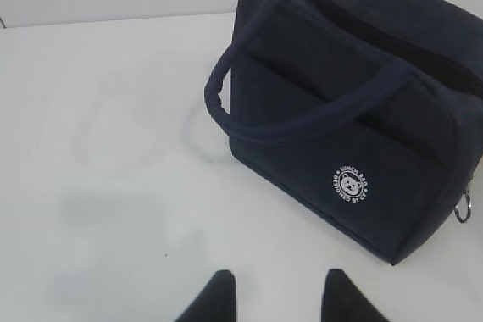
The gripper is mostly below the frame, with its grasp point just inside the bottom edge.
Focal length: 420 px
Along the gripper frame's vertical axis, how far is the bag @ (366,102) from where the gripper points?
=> The gripper should go 2.7 cm up.
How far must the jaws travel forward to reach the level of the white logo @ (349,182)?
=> About 26.3 cm.
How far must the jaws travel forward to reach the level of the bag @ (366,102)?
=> About 20.5 cm.
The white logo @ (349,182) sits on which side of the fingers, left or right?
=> From what I can see, right.
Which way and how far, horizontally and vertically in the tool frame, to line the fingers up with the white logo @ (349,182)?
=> Go 6.8 cm right and 5.6 cm down.
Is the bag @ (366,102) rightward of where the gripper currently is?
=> yes
